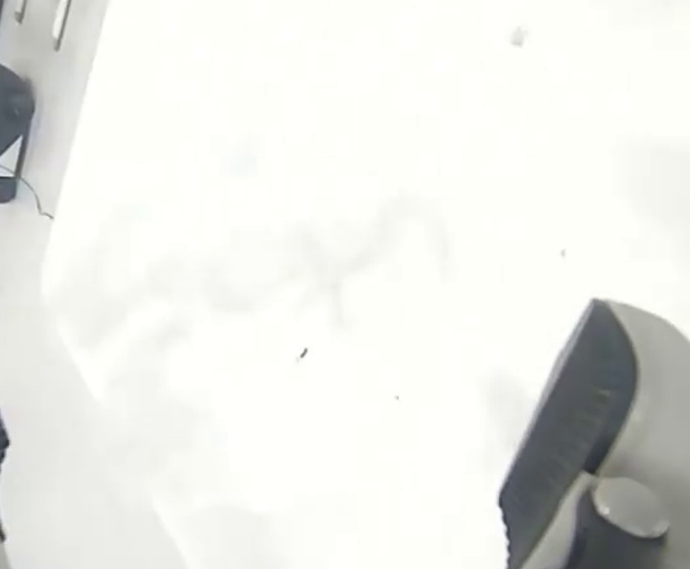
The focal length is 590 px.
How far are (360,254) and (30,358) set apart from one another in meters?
2.692

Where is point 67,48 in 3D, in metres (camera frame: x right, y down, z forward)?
(-1.245, -1.050, 2.475)

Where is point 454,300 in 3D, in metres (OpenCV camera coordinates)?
(0.051, 0.009, 0.303)

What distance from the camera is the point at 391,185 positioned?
338 millimetres

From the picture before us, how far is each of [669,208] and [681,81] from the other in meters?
0.050

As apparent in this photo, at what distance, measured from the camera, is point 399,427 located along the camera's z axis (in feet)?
1.036

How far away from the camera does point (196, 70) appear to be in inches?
19.24

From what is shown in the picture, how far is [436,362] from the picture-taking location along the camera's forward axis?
30.6 cm

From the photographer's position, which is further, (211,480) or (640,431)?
(211,480)

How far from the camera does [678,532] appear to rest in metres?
0.080

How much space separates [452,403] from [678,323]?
0.102m

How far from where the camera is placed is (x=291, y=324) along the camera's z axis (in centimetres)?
37.9

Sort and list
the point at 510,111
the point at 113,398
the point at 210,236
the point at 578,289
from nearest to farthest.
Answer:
the point at 578,289 → the point at 510,111 → the point at 210,236 → the point at 113,398

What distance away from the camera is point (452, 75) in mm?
320

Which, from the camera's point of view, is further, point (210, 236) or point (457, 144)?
point (210, 236)

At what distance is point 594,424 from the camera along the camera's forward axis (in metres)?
0.086

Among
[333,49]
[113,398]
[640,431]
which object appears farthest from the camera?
[113,398]

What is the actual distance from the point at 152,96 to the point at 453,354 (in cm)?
39.5

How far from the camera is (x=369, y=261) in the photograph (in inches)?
13.47

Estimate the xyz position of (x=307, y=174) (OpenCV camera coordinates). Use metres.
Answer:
(-0.028, -0.071, 0.385)

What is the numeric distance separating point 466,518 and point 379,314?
0.112m

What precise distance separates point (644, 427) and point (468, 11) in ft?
0.940

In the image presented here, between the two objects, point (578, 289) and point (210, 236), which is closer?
point (578, 289)
